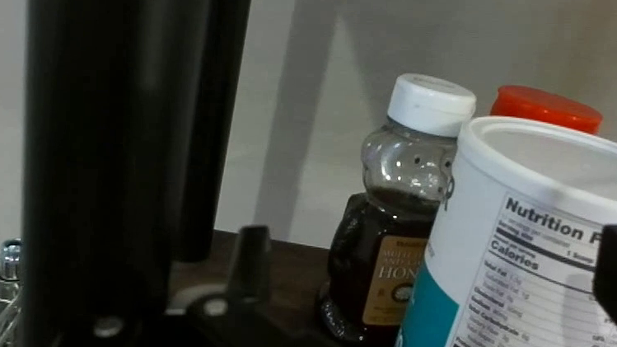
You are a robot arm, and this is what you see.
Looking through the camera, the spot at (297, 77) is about 19.5 inches away.
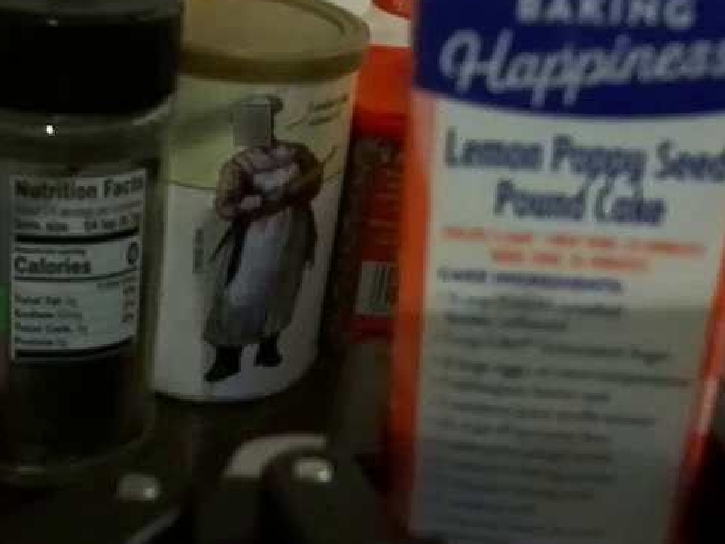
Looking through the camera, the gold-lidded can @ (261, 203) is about 11.2 inches away.
